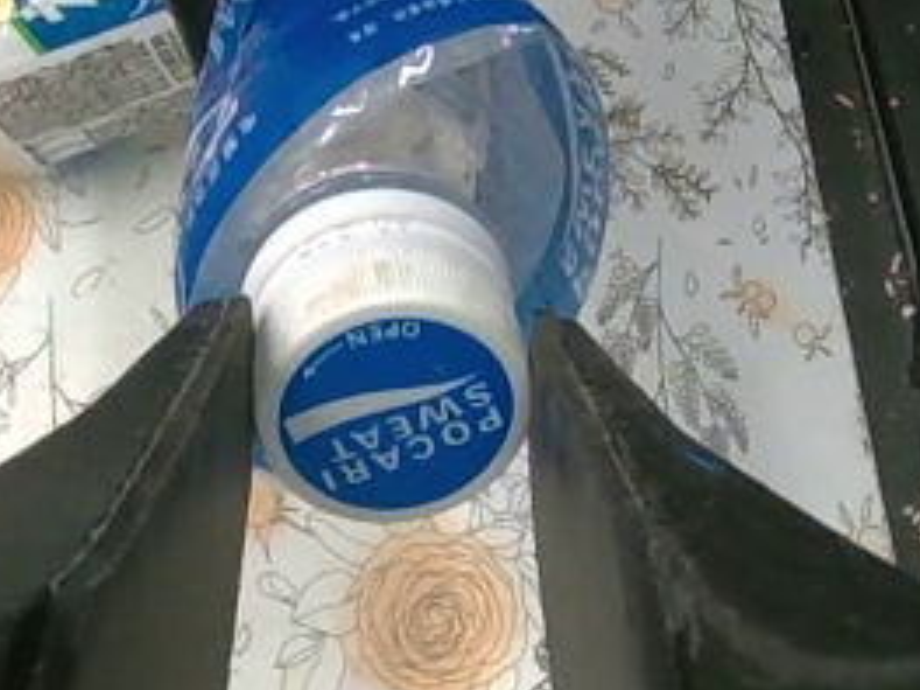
How wide should I open the fingers to get around the white cap @ column 390, row 348? Use a full sentence.
The white cap @ column 390, row 348 has a width of 2.7 cm.
What's the range from the camera to the white cap @ column 390, row 348? Use a full sentence.
The white cap @ column 390, row 348 appears at a camera distance of 13.9 cm.
I want to know how far the white cap @ column 390, row 348 is from the bottle @ column 400, row 183. Use a full sentence.
Measured point to point, the white cap @ column 390, row 348 and the bottle @ column 400, row 183 are 2.2 cm apart.
the depth at the bottle @ column 400, row 183? Use a full sentence.
Seen from the camera, the bottle @ column 400, row 183 lies at a depth of 15.3 cm.
